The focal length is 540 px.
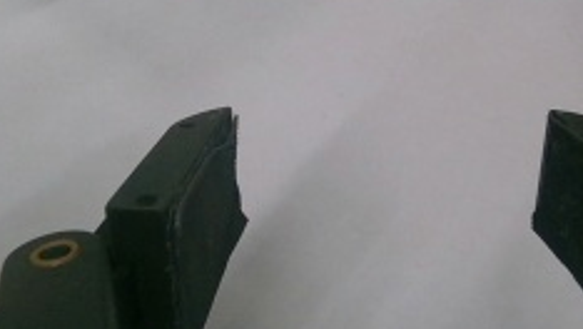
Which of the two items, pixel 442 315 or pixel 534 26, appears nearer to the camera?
pixel 442 315

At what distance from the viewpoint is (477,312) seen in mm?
142

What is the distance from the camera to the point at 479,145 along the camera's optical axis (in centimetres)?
17.1

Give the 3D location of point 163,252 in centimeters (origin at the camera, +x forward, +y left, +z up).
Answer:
(7.3, 1.7, -1.1)

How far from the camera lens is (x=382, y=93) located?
0.567 feet

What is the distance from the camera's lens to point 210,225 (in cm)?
8.8

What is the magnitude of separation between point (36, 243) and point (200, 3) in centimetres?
12.0

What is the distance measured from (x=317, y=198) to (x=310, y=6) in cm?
7.3

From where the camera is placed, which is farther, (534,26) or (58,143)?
(534,26)

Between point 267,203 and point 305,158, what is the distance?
0.02 meters

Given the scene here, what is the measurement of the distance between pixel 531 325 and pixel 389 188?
53mm

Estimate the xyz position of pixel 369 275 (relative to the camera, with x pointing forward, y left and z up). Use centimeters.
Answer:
(14.1, -2.1, -2.9)

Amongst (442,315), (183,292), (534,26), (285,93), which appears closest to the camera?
(183,292)

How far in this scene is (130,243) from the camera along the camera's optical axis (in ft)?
0.24

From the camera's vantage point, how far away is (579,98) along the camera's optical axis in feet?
0.63

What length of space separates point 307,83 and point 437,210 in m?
0.06

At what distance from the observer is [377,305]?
138 mm

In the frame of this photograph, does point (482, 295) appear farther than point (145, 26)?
No

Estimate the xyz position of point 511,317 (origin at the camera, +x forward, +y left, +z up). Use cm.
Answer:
(14.4, -6.0, -4.1)

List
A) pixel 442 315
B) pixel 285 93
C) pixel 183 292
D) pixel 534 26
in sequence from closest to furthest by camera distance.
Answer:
pixel 183 292
pixel 442 315
pixel 285 93
pixel 534 26

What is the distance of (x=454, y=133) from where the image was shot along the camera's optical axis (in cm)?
17.1

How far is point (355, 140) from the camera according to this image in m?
0.16

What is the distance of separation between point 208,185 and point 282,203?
0.06m
